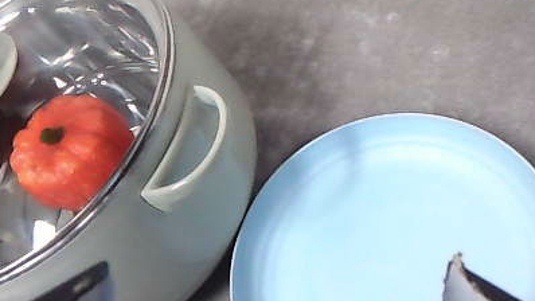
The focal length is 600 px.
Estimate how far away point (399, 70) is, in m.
0.44
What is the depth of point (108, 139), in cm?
39.6
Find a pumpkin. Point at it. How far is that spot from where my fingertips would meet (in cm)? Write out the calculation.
Where the fingertips would meet: at (279, 277), depth: about 13.4 cm
Pumpkin: at (71, 148), depth: about 38.5 cm
Forward = object depth - fingertip depth = 38.5 - 13.4 = 25.1 cm
Right of the fingertips: about -13.2 cm
Down from the fingertips: about -3.4 cm
Distance = sqrt(forward^2 + right^2 + down^2) = sqrt(25.1^2 + (-13.2)^2 + (-3.4)^2) = 28.6 cm
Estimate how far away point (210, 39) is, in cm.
54.0
